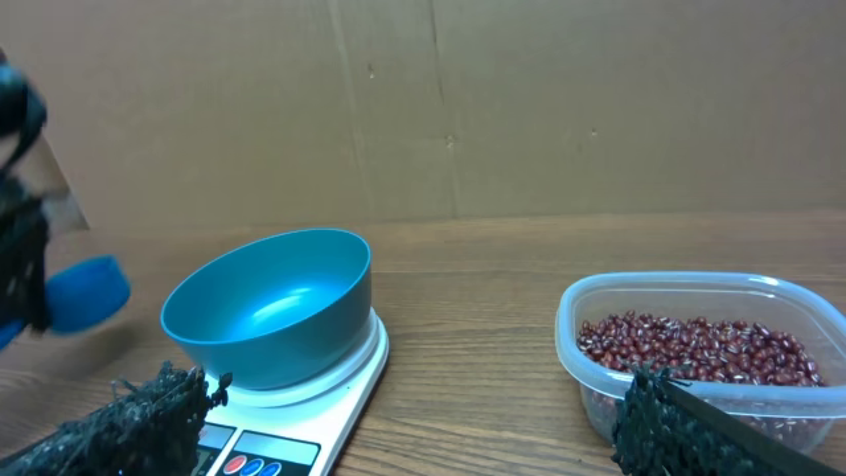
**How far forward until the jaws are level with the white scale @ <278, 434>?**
Only counting the approach direction, the white scale @ <278, 434> is forward of the fingertip plane by 14.6 cm.

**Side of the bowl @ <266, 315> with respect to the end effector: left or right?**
To bring the tool in line with the bowl @ <266, 315>, nudge it left.

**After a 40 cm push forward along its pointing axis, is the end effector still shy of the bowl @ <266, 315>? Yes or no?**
No.

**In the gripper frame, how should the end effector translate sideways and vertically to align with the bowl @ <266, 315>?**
The in-plane displacement from the gripper axis to the bowl @ <266, 315> amounts to 14.8 cm to the left and 16.8 cm down.

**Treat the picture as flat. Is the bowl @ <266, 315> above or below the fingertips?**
In the picture, the bowl @ <266, 315> is above the fingertips.

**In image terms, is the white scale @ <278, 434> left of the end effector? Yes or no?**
Yes.

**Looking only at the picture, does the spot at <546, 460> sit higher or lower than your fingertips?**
In the picture, the spot at <546, 460> appears lower than the fingertips.

